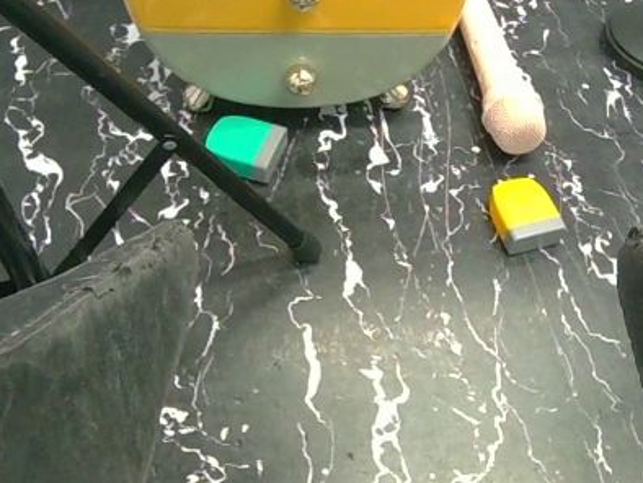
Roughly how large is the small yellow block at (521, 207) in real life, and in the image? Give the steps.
Actual size ≈ 5.6 cm
Edge pixels: (512, 178), (536, 249)
Size in pixels = sqrt((536 - 512)^2 + (249 - 178)^2) = 75 px
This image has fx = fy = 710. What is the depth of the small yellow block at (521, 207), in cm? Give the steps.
Distance = focal length * actual size / size in pixels = 710 * 5.6 / 75 = 53.0 cm
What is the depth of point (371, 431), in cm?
41.8
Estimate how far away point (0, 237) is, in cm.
37.3
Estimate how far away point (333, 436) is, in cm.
41.3
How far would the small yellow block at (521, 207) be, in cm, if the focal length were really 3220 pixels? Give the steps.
Distance = focal length * actual size / size in pixels = 3220 * 5.6 / 75 = 240.4 cm
